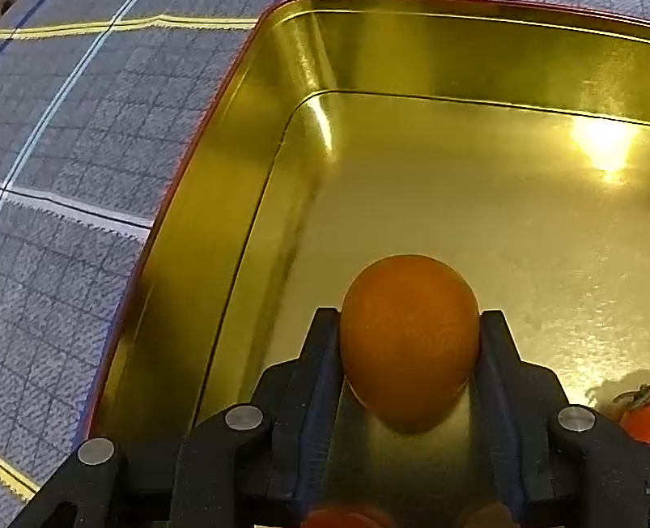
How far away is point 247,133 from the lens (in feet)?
0.475

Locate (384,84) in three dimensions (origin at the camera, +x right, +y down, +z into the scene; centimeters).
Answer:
(2.0, -6.3, 16.7)

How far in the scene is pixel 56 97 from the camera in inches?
8.83

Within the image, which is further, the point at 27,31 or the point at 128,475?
the point at 27,31

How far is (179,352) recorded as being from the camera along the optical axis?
0.429ft

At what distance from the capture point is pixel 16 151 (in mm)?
215

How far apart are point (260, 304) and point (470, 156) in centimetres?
8.4

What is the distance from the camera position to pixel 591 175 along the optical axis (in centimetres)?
14.7

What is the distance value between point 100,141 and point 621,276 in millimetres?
211

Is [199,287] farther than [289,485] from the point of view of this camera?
Yes

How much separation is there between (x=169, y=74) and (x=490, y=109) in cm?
14.4

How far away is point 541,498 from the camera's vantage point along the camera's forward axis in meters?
0.064

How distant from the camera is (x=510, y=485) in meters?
0.072

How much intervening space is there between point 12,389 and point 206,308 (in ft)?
0.323

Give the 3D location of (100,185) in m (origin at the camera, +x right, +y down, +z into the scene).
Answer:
(-0.095, -0.029, 0.191)

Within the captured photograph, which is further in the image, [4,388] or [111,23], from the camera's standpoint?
[111,23]

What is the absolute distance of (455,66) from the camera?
0.150 metres

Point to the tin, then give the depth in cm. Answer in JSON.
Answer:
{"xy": [533, 34], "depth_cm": 12.8}

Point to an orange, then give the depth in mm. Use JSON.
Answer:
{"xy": [408, 341], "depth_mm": 102}
